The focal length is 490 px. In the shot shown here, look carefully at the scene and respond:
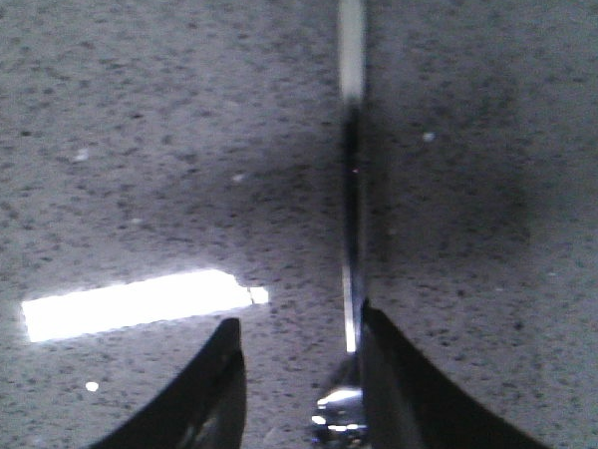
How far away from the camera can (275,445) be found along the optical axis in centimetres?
20.2

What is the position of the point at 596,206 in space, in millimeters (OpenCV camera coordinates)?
(114, -7, 191)

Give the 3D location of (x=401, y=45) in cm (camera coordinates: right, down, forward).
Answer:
(3.7, -6.6, 18.0)

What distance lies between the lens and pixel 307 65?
181 millimetres

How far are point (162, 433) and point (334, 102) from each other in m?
0.14

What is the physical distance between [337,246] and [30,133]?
0.12m

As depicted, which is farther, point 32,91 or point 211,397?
point 32,91

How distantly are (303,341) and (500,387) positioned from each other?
0.268ft

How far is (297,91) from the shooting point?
18.2cm

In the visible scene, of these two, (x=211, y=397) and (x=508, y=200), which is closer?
(x=211, y=397)

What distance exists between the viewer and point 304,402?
19.9 centimetres

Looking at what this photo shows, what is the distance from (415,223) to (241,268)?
7.0 cm

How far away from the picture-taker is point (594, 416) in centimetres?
20.4

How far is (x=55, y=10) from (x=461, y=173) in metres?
0.16

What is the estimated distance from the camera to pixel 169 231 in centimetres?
18.8

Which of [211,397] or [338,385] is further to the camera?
[338,385]

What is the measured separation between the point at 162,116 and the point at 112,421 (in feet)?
0.40

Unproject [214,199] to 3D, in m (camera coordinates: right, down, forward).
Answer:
(-0.032, -0.010, 0.187)

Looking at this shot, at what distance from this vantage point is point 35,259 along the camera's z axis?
18.8 cm

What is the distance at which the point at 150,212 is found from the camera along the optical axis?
0.19 m

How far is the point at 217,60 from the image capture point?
17.9 centimetres
